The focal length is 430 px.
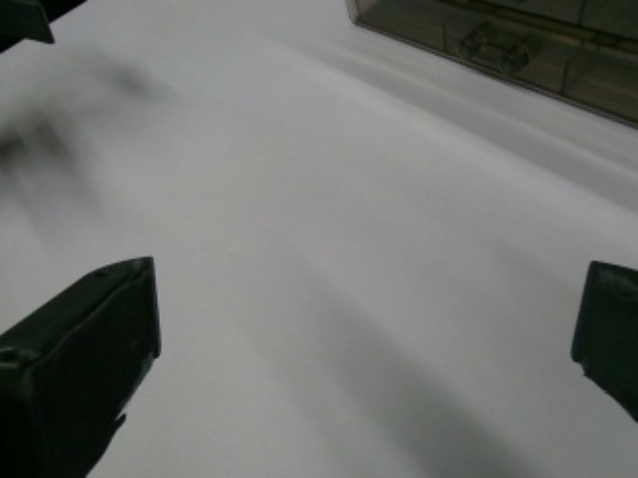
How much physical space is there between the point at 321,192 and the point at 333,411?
106 mm

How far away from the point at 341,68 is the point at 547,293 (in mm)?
182

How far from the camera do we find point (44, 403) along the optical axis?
0.184 ft

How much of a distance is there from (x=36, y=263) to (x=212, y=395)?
0.502ft

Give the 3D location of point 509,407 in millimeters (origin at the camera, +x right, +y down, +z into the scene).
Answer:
(64, 56, 144)

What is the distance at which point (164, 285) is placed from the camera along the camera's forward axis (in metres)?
0.216

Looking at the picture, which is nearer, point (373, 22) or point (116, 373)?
point (116, 373)

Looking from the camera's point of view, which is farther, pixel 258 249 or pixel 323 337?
pixel 258 249

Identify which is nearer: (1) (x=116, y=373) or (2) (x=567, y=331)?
(1) (x=116, y=373)

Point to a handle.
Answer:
(495, 48)

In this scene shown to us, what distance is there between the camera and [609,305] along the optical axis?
3.09 inches

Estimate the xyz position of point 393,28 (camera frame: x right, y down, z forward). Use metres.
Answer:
(0.046, -0.129, 0.265)

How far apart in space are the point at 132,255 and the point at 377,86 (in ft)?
0.548

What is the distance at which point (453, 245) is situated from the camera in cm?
18.2

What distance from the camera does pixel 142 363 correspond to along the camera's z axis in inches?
3.18

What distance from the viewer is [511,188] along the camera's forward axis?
0.188 m

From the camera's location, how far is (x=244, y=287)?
0.661ft

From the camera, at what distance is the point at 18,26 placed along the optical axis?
265 millimetres
